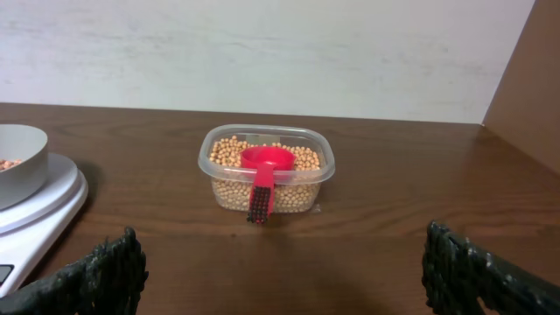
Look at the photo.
Fingertips to the red plastic scoop at column 271, row 157: how far? Reply in plain English.
Answer:
approx 258 mm
Is the bowl at column 24, row 139 on the left or right of the gripper as seen in the photo? Reply in plain English.
Answer:
Going by the photo, left.
How far away along the pointing direction is the bowl at column 24, row 139 from the gripper fingertips? Reply in plain English.
Answer:
Looks like 227 mm.
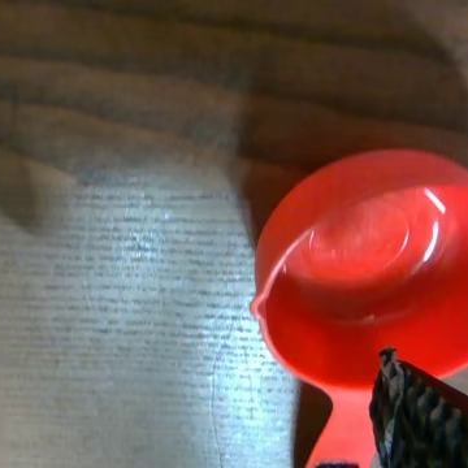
Fingertips to the scoop at column 404, row 248: how far? Reply in plain English.
Answer:
approx 77 mm
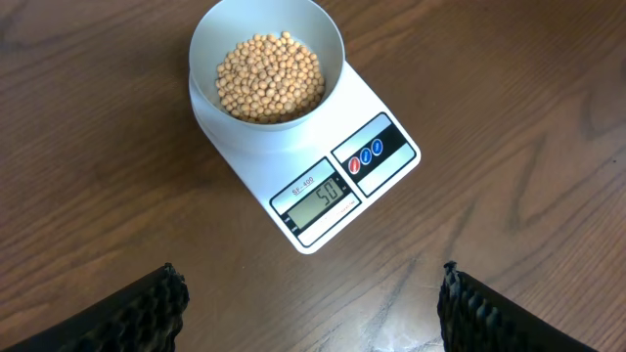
Fingertips to the bowl at column 238, row 19: how far? Reply in plain English.
Answer:
approx 249 mm
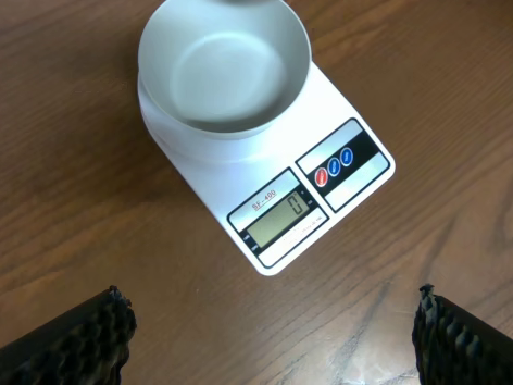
Fingertips to the scale at column 279, row 179: how far? Reply in plain English.
Answer:
approx 204 mm
